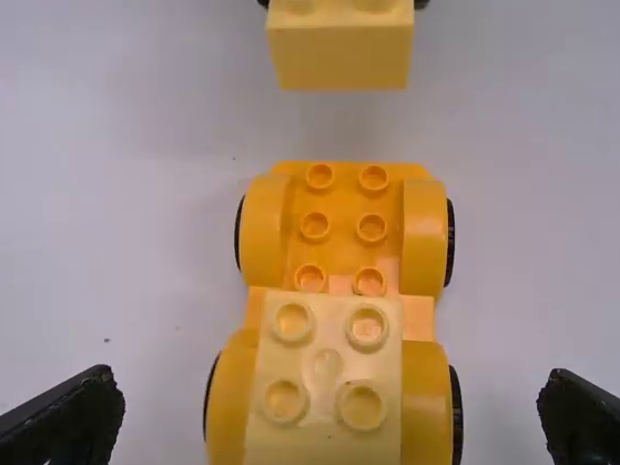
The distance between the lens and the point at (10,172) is 17 cm.
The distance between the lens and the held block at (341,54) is 10 cm.
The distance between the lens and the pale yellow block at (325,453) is 9 cm.
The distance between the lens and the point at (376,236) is 12 cm.
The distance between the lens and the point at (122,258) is 15 cm.
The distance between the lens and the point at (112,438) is 9 cm.
